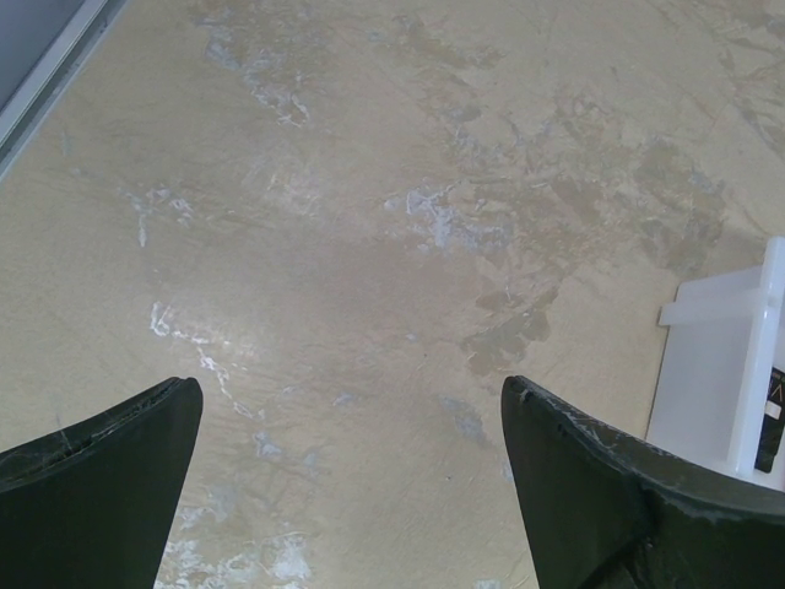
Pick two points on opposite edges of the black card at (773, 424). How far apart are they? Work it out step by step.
True span ≈ 6.5 cm
Edge pixels: (763, 472), (784, 373)
Span in pixels = √((784 − 763)² + (472 − 373)²) = 101 px
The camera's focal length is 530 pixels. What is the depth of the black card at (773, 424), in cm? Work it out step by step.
Distance = focal length × true span / span in pixels = 530 × 6.5 / 101 = 34.1 cm
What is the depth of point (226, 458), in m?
0.28
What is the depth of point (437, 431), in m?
0.30
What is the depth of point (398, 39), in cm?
32.8
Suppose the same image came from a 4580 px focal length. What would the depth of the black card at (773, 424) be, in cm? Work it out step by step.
Distance = focal length × true span / span in pixels = 4580 × 6.5 / 101 = 294.8 cm
